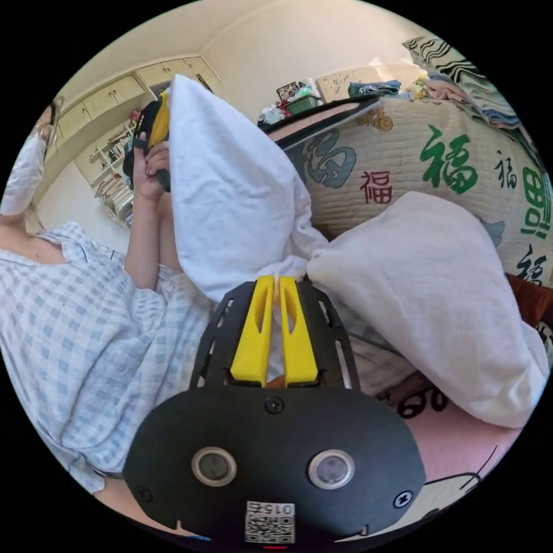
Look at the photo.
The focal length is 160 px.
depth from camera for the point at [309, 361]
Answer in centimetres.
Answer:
6.3 centimetres from the camera.
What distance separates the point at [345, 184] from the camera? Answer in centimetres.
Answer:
Roughly 36.7 centimetres from the viewpoint.
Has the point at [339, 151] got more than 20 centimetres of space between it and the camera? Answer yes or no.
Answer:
Yes
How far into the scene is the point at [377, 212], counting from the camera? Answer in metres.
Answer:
That's 0.367 metres.
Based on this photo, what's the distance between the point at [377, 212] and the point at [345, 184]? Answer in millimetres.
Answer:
Estimated: 114 millimetres.
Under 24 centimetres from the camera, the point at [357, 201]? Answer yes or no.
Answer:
No
